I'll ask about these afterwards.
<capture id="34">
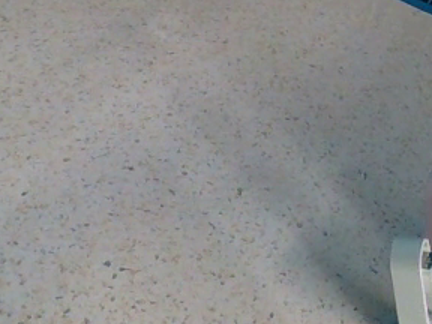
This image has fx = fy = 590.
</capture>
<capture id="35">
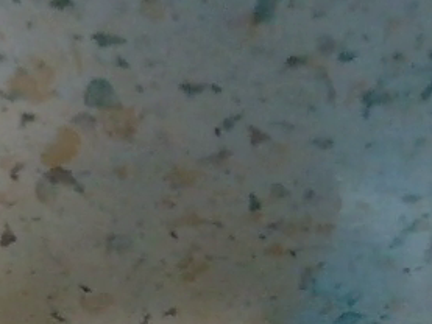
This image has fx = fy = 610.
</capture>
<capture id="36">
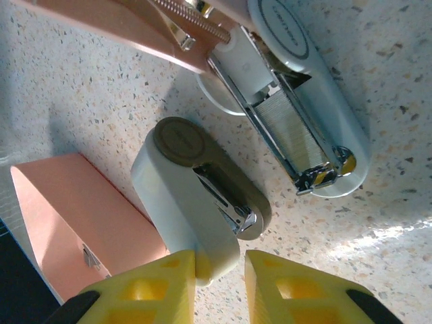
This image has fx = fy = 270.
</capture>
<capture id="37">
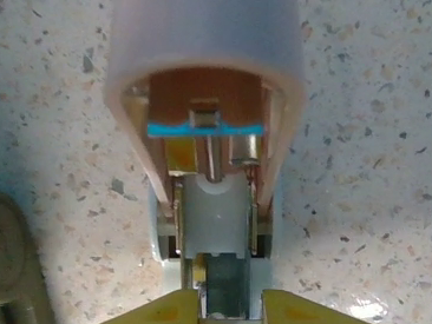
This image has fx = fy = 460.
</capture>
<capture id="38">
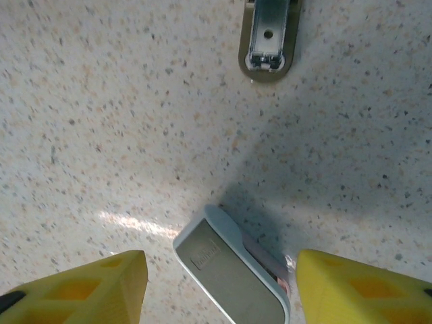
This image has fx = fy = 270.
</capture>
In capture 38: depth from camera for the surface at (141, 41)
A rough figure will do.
About 149 millimetres.
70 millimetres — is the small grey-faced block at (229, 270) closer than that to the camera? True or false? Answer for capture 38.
false
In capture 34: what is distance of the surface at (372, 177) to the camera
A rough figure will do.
Estimated at 438 millimetres.
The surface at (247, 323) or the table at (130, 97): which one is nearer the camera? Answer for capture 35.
It looks like the table at (130, 97) is nearer.
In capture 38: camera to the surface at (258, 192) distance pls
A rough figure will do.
Maybe 149 millimetres.
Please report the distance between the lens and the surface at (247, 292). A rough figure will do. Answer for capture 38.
121 millimetres from the camera.
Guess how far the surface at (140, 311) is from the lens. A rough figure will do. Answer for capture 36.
57 millimetres, roughly.
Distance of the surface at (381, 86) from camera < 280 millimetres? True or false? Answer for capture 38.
true
